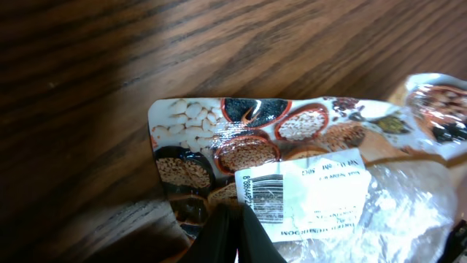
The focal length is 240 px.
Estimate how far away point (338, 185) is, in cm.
9.2
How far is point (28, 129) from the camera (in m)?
0.060
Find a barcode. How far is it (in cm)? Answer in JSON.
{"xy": [268, 185], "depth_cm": 8.8}
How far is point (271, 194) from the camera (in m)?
0.089
